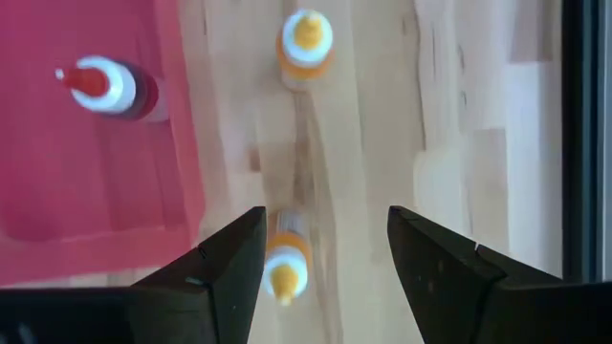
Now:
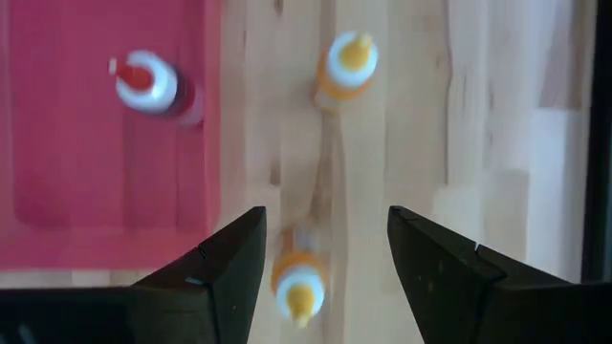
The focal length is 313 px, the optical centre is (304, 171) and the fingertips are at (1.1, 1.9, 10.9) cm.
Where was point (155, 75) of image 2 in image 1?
[109, 78]
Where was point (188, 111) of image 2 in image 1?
[155, 108]
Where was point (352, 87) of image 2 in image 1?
[312, 65]
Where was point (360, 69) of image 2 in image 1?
[317, 46]
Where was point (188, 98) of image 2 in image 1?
[151, 96]
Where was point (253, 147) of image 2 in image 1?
[229, 136]
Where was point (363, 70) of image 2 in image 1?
[320, 46]
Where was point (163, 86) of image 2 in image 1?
[119, 87]
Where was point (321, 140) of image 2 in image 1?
[295, 121]
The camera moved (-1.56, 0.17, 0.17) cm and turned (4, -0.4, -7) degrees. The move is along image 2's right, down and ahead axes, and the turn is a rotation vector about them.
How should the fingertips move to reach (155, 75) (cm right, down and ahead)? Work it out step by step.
In image 1: (109, 78)
Lens distortion: small
With the camera's turn undone = (109, 78) rotated by (-4, 0.4, 7) degrees = (127, 79)
Shift in x = 127 - 155 = -28 px
Pixels from centre = 127 - 304 = -177 px
Depth = (focal length · move right - pixels from centre · move ahead) / shift = (313 · (-1.56) - (-177) · 0.17) / (-28) = (-488.28 - (-30.09)) / (-28) = -458.19 / (-28) = 16.4 cm
Right of the camera = (x - centre x) · depth / focal length = (155 - 304) · 16.4 / 313 = -7.8 cm
Down from the camera = (y - centre y) · depth / focal length = (75 - 171) · 16.4 / 313 = -5.0 cm
From the fingertips = (right, down, depth) - fingertips = (-7.8, -5.0, 16.4) - (1.1, 1.9, 10.9) = (-8.9, -6.9, 5.5) cm
Between the fingers? no
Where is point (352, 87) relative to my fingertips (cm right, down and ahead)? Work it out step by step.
In image 1: (312, 65)
Lens distortion: small
With the camera's turn undone = (312, 65) rotated by (-4, 0.4, 7) degrees = (325, 91)
Shift in x = 325 - 352 = -27 px
Pixels from centre = 325 - 304 = 21 px
Depth = (focal length · move right - pixels from centre · move ahead) / shift = (313 · (-1.56) - 21 · 0.17) / (-27) = (-488.28 - 3.57) / (-27) = -491.85 / (-27) = 18.2 cm
Right of the camera = (x - centre x) · depth / focal length = (352 - 304) · 18.2 / 313 = 2.8 cm
Down from the camera = (y - centre y) · depth / focal length = (87 - 171) · 18.2 / 313 = -4.9 cm
From the fingertips = (right, down, depth) - fingertips = (2.8, -4.9, 18.2) - (1.1, 1.9, 10.9) = (1.7, -6.8, 7.3) cm
Between the fingers? no
